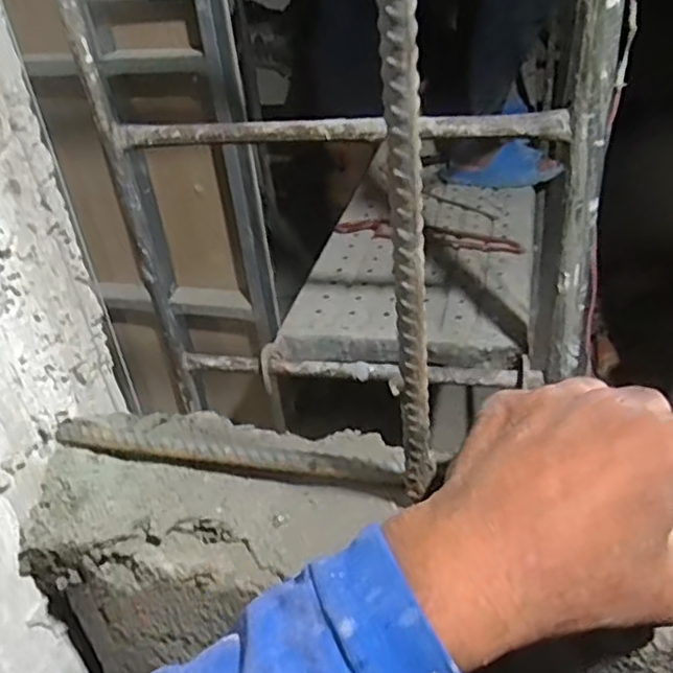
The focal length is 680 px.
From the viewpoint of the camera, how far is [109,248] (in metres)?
1.905

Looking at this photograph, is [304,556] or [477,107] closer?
[304,556]

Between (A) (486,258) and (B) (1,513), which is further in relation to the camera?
(A) (486,258)

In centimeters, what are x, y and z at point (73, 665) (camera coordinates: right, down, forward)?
(-14.3, 17.9, 36.7)

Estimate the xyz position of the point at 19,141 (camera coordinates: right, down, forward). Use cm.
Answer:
(-14.1, -8.7, 30.1)

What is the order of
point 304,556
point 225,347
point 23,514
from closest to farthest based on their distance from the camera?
point 304,556
point 23,514
point 225,347

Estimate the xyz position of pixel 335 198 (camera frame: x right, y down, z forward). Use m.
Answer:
(-0.002, -0.494, 2.412)

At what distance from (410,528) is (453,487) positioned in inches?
0.88

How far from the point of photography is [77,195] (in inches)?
71.35

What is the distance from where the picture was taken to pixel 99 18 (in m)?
1.463

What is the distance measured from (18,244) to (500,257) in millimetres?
1073

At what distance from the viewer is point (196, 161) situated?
5.317ft

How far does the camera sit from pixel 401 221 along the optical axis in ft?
0.724

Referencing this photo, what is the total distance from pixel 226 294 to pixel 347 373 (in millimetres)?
795

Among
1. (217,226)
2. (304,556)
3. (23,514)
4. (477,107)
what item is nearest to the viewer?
(304,556)

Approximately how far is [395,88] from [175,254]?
5.498ft

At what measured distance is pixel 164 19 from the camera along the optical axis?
1.423 meters

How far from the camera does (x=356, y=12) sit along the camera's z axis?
1927mm

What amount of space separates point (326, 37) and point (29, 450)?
198.3 centimetres

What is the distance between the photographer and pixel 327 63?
82.94 inches

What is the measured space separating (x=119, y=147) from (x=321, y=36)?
4.451 ft

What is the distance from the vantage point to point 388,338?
3.634ft

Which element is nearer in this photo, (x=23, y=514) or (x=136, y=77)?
(x=23, y=514)
